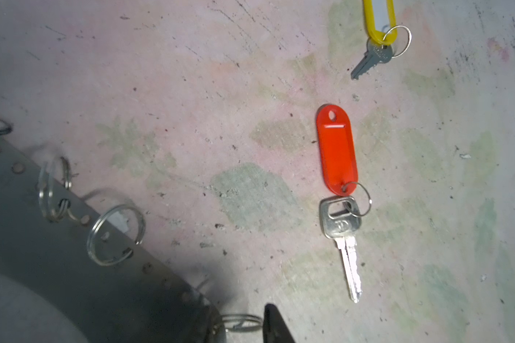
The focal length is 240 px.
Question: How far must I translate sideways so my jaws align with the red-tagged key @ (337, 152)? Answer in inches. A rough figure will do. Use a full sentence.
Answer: Lining my fingers up with the red-tagged key @ (337, 152) takes a sideways move of 2 inches right.

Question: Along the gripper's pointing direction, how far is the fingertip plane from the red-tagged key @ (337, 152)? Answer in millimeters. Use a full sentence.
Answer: The along-axis distance from the fingertips to the red-tagged key @ (337, 152) works out to 65 millimeters.

